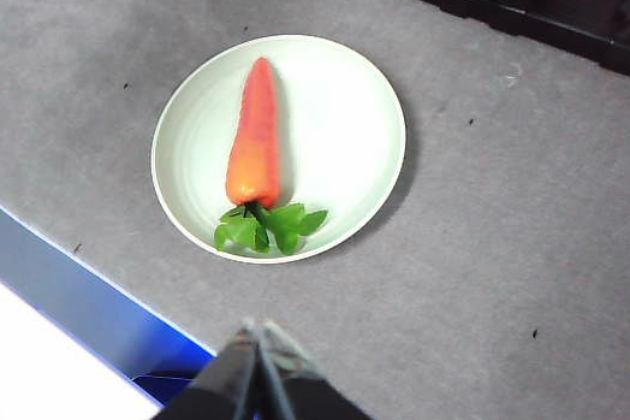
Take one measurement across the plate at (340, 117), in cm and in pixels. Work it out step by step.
Real size ~ 19.4 cm
Edge pixels: (152, 149), (404, 149)
Apparent size = 404 - 152 = 252 px
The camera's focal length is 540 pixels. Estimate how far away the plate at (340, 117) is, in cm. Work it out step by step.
Distance = focal length * real size / apparent size = 540 * 19.4 / 252 = 41.6 cm
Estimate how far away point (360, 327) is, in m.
0.381
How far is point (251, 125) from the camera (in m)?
0.412
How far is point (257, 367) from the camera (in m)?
0.111
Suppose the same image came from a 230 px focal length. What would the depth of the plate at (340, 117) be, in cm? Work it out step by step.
Distance = focal length * real size / apparent size = 230 * 19.4 / 252 = 17.7 cm
